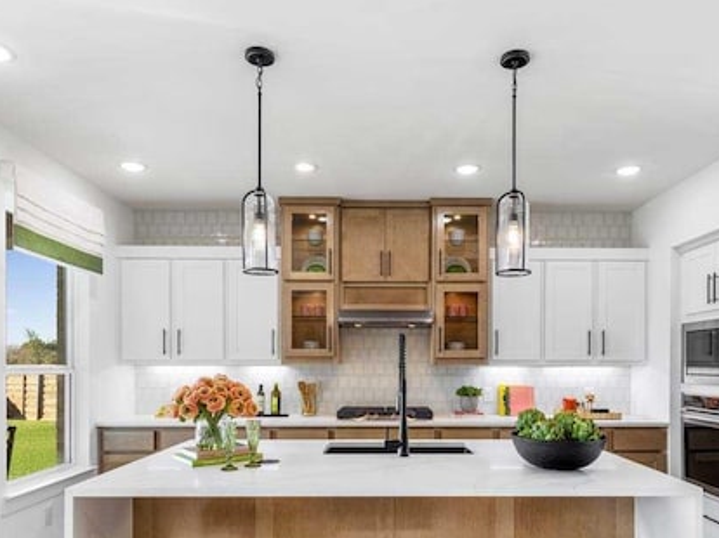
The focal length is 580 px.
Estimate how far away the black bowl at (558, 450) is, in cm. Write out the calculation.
Edges: (512, 442), (604, 445)
Real span ≈ 34.1 cm
Apparent span = sqrt((604 - 512)^2 + (445 - 442)^2) = 92 px
Depth = focal length * real span / apparent span = 580 * 34.1 / 92 = 215.0 cm
